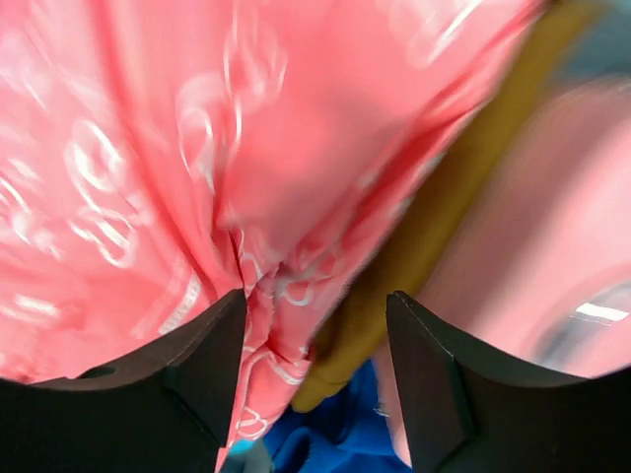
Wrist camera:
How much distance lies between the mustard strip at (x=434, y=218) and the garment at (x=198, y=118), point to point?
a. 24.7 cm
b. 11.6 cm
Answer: b
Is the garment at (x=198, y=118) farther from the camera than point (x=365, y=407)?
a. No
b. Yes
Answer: a
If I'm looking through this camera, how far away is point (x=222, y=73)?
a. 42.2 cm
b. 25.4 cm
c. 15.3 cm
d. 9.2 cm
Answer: c
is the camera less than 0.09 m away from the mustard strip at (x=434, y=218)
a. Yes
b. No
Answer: b
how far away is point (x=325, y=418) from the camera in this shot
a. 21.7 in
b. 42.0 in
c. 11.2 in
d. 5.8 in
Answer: c
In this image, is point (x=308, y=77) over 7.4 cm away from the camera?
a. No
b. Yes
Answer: b
